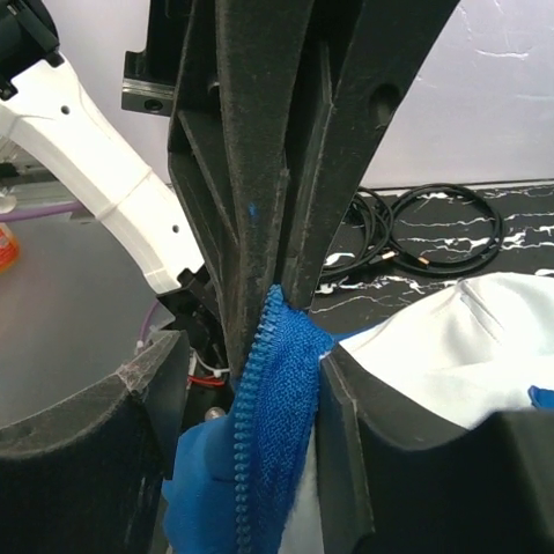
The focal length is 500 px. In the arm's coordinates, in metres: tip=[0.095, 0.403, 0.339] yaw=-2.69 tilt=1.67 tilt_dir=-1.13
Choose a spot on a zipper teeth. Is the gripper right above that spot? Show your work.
Zipper teeth: pixel (244, 404)
Spot straight below the gripper: (245, 342)
Gap right in the picture ~ 0.004 m
Gap up in the picture ~ -0.031 m
Picture right, in the arm's axes = (cos(yaw), sin(yaw)) = (cos(-2.69), sin(-2.69)) = (-0.900, -0.436)
Picture up, in the arm's axes = (-sin(yaw), cos(yaw)) = (0.436, -0.900)
Move = gap right * picture right + gap up * picture up = 0.004 * (-0.900, -0.436) + (-0.031) * (0.436, -0.900) = (-0.017, 0.026) m
New position = tip + move = (0.095, 0.403) + (-0.017, 0.026) = (0.078, 0.429) m
Length of the move = sqrt((-0.017)**2 + 0.026**2) = 0.031 m
Lined up (within 0.02 m)? 0.031 >= 0.02, so no
